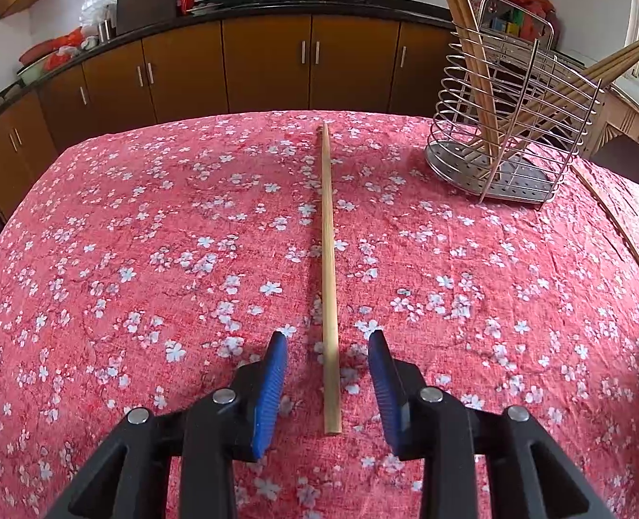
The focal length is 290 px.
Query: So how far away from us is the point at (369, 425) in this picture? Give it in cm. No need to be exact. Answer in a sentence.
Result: From where the picture was taken, the point at (369, 425) is about 10 cm away.
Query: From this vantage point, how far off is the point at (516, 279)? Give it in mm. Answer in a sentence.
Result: The distance from the camera to the point at (516, 279) is 156 mm.
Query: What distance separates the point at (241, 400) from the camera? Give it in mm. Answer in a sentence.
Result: The z-distance from the camera to the point at (241, 400) is 76 mm.
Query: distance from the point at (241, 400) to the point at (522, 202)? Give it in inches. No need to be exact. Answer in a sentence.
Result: The point at (522, 202) lies at a distance from the point at (241, 400) of about 10 in.
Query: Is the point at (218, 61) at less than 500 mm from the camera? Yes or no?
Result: No
